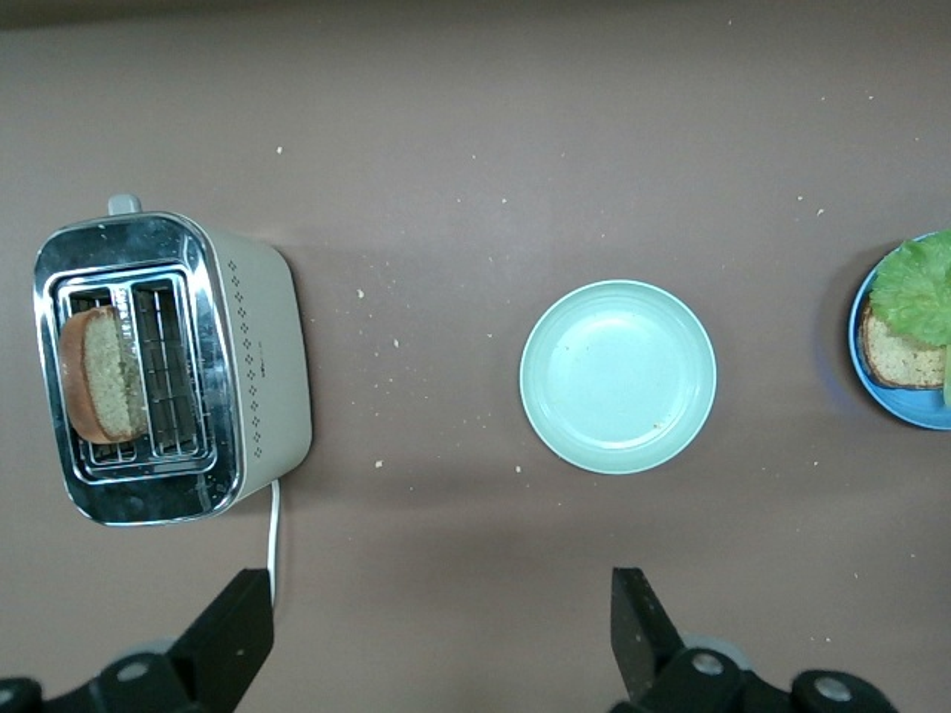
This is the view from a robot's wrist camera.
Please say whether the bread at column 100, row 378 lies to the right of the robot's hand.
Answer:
No
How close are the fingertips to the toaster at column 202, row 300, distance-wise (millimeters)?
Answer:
Around 363 millimeters
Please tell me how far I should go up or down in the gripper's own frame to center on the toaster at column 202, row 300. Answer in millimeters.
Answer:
Up 85 millimeters
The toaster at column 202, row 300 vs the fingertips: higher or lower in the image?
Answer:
Higher
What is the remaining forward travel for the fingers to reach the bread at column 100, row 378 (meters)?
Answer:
Around 0.260 meters
